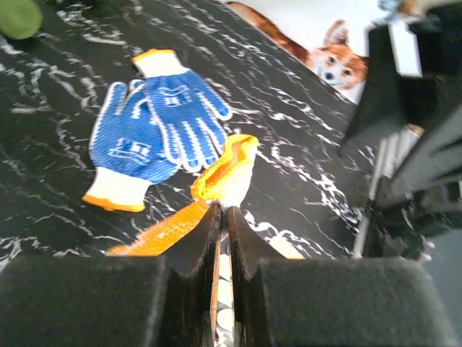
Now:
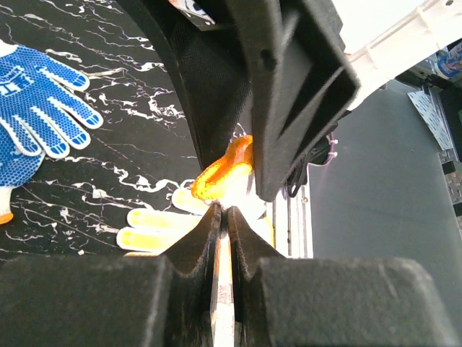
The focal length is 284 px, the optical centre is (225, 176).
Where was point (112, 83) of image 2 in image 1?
[248, 122]
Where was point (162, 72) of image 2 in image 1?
[290, 126]
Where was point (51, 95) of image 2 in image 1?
[200, 116]
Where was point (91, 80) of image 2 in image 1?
[233, 114]
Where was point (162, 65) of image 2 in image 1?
[291, 119]
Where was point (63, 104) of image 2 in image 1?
[207, 127]
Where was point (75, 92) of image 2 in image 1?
[217, 119]
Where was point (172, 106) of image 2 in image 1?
[290, 158]
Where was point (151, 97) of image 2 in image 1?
[276, 145]
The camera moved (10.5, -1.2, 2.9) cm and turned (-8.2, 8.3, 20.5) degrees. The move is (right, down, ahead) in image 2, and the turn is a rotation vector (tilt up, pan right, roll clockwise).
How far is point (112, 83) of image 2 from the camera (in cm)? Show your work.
Same point in image 1: (248, 122)
Lens distortion: small
Corrected for the turn = (248, 122) rotated by (8.2, -8.3, -20.5) degrees = (179, 81)
Disparity in x = 179 - 112 = 67 px
Pixels from centre = 179 - 225 = -46 px
Depth = (focal length * move right - pixels from centre * move ahead) / disparity = (284 * 10.5 - (-46) * 2.9) / 67 = (2982 - (-133.4)) / 67 = 3115.4 / 67 = 46.5 cm
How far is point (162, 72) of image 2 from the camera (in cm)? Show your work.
Same point in image 1: (290, 126)
Lens distortion: small
Corrected for the turn = (290, 126) rotated by (8.2, -8.3, -20.5) degrees = (221, 72)
Disparity in x = 221 - 162 = 59 px
Pixels from centre = 221 - 225 = -4 px
Depth = (focal length * move right - pixels from centre * move ahead) / disparity = (284 * 10.5 - (-4) * 2.9) / 59 = (2982 - (-11.6)) / 59 = 2993.6 / 59 = 50.7 cm
